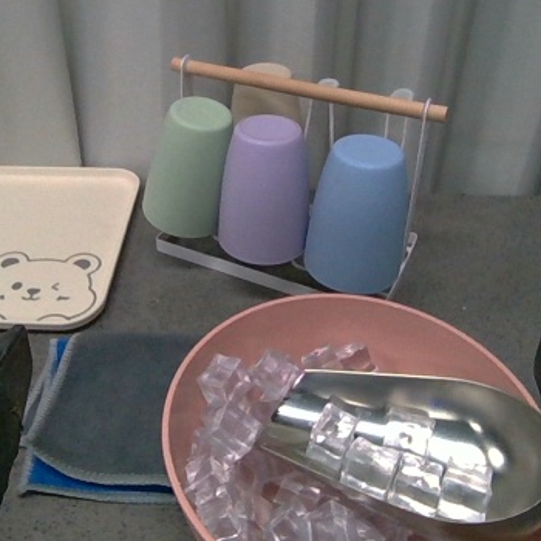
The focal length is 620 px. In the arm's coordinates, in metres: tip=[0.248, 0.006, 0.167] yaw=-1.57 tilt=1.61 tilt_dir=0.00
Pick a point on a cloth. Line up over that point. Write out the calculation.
Cloth: at (113, 413)
Going straight down, the gripper lands: below the picture
Gap right in the picture ≈ -0.090 m
Gap up in the picture ≈ 0.234 m
Picture right, in the arm's axes = (cos(yaw), sin(yaw)) = (cos(-1.57), sin(-1.57)) = (0.001, -1.000)
Picture up, in the arm's axes = (-sin(yaw), cos(yaw)) = (1.000, 0.001)
Move = gap right × picture right + gap up × picture up = -0.090 × (0.001, -1.000) + 0.234 × (1.000, 0.001) = (0.234, 0.090) m
Goal = tip + move = (0.248, 0.006) + (0.234, 0.090) = (0.482, 0.096) m
Distance to move = √(0.234² + 0.090²) = 0.251 m
Lined up before the move (within 0.02 m)? 0.251 ≥ 0.02, so no
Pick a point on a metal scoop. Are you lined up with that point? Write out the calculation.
Metal scoop: at (405, 436)
Going straight down, the gripper lands: below the picture
Gap right in the picture ≈ 0.084 m
Gap up in the picture ≈ 0.150 m
Picture right, in the arm's axes = (cos(yaw), sin(yaw)) = (cos(-1.57), sin(-1.57)) = (0.001, -1.000)
Picture up, in the arm's axes = (-sin(yaw), cos(yaw)) = (1.000, 0.001)
Move = gap right × picture right + gap up × picture up = 0.084 × (0.001, -1.000) + 0.150 × (1.000, 0.001) = (0.150, -0.084) m
Goal = tip + move = (0.248, 0.006) + (0.150, -0.084) = (0.398, -0.078) m
Distance to move = √(0.150² + (-0.084)²) = 0.172 m
Lined up (within 0.02 m)? 0.172 ≥ 0.02, so no
